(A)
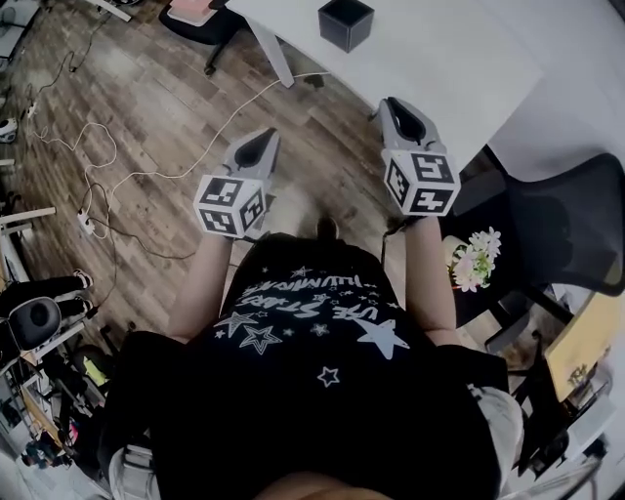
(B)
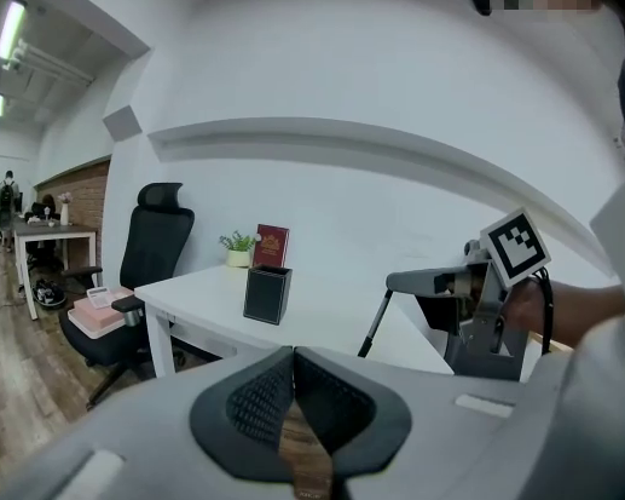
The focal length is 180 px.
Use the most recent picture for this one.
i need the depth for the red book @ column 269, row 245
Approx. 33.9 inches.
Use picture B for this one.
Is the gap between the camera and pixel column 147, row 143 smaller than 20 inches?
No.
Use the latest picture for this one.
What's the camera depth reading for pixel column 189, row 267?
Approx. 38.6 inches.
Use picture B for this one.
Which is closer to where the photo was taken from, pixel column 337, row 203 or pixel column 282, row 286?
Pixel column 282, row 286.
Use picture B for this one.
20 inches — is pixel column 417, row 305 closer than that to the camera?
No.
